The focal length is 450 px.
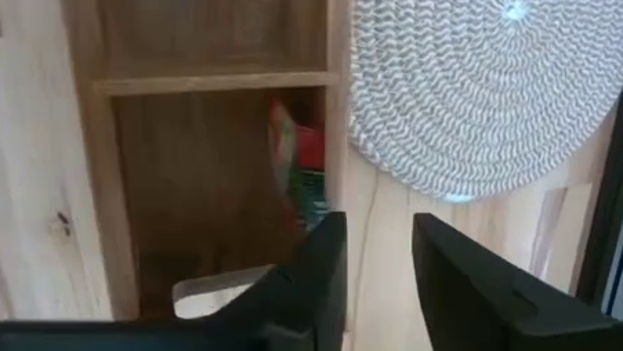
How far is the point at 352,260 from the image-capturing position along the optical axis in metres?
0.237

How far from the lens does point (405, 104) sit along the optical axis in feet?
0.669

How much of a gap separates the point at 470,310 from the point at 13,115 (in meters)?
0.162

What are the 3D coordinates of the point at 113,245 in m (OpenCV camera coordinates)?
(-0.058, 0.021, 0.138)

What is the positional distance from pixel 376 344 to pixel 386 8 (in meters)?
0.187

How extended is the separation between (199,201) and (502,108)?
0.509 feet

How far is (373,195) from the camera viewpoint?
22.5 cm

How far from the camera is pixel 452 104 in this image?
0.212m

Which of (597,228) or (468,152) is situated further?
(597,228)

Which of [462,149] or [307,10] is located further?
[462,149]

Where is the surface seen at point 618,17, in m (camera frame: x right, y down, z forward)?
(0.167, -0.086, 0.229)

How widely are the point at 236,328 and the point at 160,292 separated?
0.176 metres

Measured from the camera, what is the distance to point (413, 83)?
201 mm

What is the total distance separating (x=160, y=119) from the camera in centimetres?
17.2

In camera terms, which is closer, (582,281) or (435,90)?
(435,90)

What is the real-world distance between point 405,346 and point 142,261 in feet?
0.544

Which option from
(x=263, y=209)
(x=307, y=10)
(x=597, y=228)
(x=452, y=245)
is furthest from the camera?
(x=597, y=228)

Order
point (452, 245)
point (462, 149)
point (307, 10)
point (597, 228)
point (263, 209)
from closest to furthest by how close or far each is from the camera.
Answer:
1. point (452, 245)
2. point (307, 10)
3. point (263, 209)
4. point (462, 149)
5. point (597, 228)

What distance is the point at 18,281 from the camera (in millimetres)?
181

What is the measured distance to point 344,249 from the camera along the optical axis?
8.9cm

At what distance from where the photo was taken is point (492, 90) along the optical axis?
21.8 centimetres

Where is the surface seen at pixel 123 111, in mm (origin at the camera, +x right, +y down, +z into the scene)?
(-69, -24, 167)

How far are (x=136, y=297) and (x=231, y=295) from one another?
3.7 centimetres
